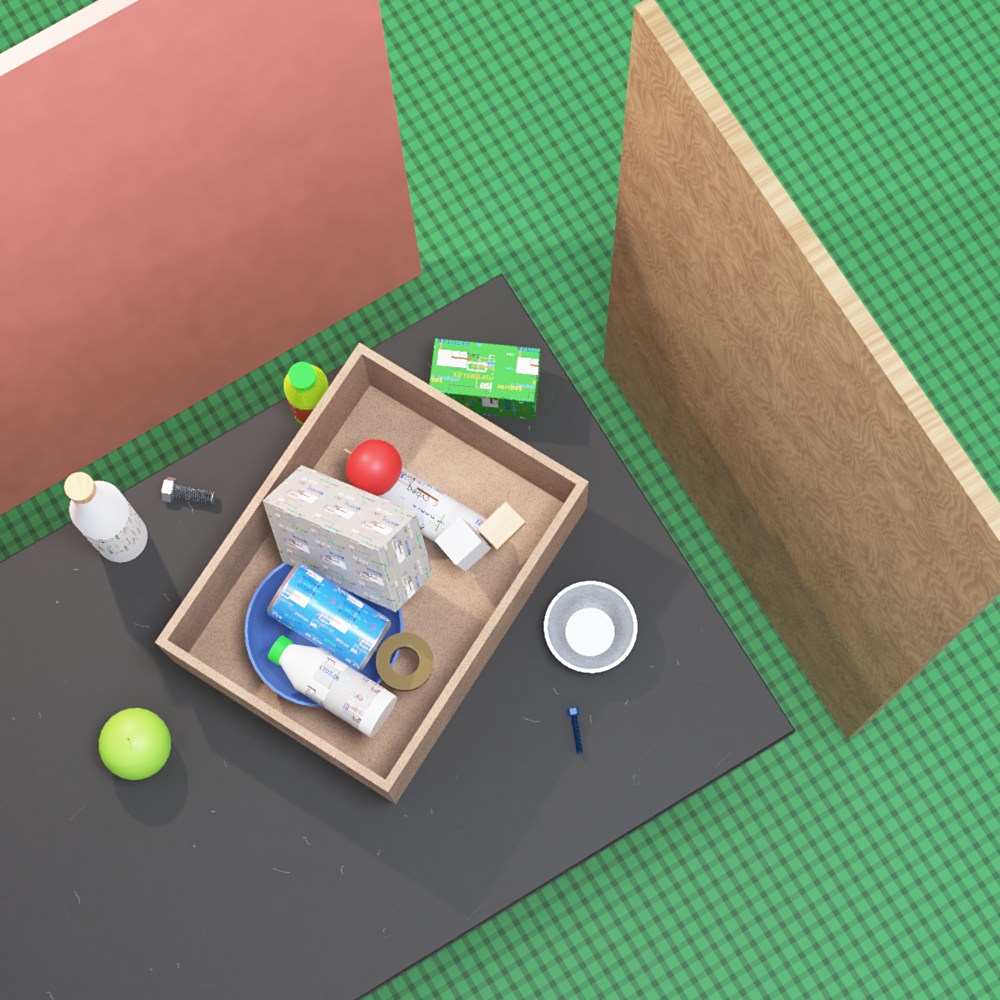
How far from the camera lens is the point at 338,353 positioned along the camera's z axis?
3.181 metres

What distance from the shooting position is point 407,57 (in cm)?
329.7

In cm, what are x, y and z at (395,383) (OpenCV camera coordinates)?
(-11.8, -13.1, 240.4)

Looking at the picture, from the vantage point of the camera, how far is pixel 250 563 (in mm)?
2435

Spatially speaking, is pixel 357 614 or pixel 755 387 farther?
pixel 755 387

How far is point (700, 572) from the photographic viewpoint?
3089 millimetres

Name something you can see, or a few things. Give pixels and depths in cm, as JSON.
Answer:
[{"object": "box", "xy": [488, 377], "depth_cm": 241.0}]

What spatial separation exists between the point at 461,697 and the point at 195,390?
3.052 ft

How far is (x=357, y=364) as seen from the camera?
2380mm

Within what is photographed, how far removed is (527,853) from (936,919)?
33.87 inches

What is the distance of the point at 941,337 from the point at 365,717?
1288 mm

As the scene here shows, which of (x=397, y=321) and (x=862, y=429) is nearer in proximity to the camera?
(x=862, y=429)

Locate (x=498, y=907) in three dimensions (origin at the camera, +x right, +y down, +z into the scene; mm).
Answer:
(-2, 446, 2338)

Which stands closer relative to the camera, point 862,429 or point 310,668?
point 862,429

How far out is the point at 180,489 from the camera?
244.1cm

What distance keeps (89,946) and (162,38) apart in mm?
979

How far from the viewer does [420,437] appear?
8.096 feet

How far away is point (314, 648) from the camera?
230.7cm
